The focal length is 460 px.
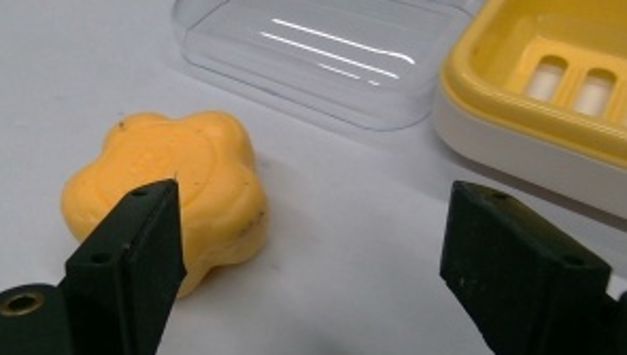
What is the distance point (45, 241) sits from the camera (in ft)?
0.533

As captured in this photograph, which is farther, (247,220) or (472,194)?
(247,220)

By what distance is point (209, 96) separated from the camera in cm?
20.6

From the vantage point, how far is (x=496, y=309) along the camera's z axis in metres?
0.083

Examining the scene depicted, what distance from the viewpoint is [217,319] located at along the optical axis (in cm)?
14.2

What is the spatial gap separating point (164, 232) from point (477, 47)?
0.422 ft

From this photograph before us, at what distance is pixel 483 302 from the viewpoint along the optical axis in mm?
86

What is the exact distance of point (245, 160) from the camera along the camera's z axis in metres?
0.147

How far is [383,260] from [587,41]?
126 millimetres

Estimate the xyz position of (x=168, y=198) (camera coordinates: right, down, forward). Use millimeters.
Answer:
(-28, 4, 88)

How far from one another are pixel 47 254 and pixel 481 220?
0.483ft

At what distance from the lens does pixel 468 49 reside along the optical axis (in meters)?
0.161

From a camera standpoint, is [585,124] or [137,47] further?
[137,47]

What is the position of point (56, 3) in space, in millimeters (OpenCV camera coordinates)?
(-152, -104, 264)

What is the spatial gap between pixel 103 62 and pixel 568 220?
21.4cm

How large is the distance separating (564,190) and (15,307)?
0.154 m

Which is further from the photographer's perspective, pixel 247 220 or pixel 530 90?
pixel 530 90

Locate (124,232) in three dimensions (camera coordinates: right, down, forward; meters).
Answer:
(-0.031, 0.009, 0.073)

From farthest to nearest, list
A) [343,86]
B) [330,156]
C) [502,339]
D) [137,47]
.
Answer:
[137,47], [343,86], [330,156], [502,339]

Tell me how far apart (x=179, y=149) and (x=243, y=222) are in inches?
1.22

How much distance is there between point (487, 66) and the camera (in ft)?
0.590

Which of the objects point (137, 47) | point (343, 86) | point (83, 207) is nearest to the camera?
point (83, 207)

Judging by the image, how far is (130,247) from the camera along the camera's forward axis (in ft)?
0.229
